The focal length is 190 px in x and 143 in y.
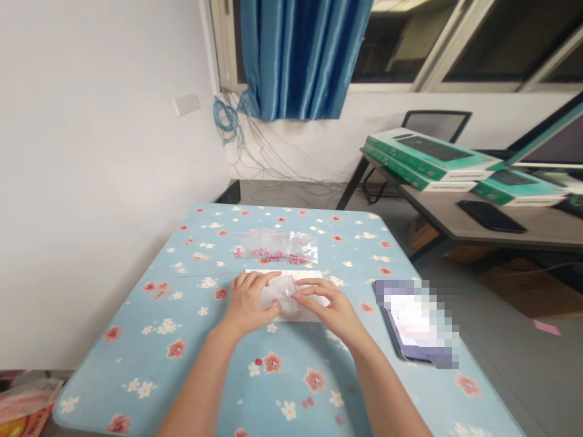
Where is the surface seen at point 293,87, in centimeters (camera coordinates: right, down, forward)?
(0.1, -120.5, 138.2)

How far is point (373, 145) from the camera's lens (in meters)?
0.988

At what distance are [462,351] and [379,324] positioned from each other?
0.106 m

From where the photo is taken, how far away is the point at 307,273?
1.445 feet

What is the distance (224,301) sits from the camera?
35.7cm

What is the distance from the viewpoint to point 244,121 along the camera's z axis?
162.6 centimetres

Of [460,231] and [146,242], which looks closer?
[460,231]

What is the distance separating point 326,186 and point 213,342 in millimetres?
2069

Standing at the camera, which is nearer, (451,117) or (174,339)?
(174,339)

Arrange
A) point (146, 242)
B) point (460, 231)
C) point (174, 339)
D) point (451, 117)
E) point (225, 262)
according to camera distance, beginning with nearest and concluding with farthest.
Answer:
point (174, 339)
point (225, 262)
point (460, 231)
point (146, 242)
point (451, 117)

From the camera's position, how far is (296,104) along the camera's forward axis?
1475mm

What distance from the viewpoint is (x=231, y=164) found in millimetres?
1899

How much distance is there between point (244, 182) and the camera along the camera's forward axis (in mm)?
2013

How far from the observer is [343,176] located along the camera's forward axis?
2.212 meters

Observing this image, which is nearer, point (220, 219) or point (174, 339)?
point (174, 339)

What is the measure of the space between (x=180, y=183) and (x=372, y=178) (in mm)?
1834

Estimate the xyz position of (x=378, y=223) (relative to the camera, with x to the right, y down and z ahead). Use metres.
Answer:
(0.243, 0.022, 0.628)

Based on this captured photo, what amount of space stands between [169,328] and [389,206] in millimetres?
1858

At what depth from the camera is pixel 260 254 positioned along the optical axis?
458 mm

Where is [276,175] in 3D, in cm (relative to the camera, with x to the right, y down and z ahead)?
(-17.4, -60.8, 208.1)

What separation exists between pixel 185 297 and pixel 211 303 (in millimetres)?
57

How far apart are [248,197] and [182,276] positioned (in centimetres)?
155.7

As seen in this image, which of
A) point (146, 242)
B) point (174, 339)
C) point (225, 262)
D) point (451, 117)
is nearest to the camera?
point (174, 339)
